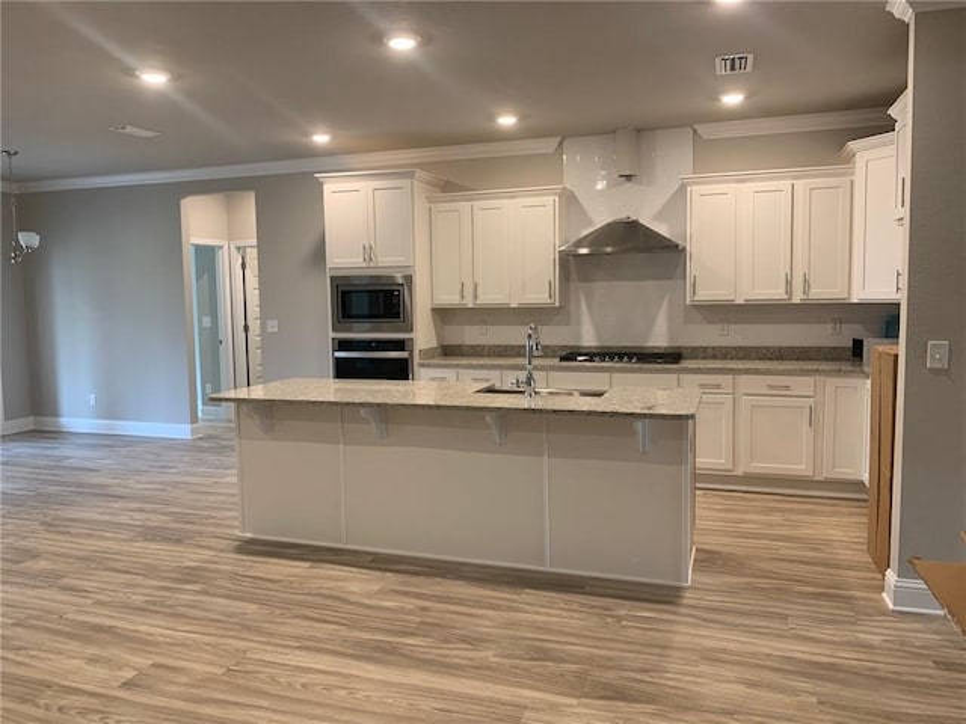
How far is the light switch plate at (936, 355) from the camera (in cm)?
312.5
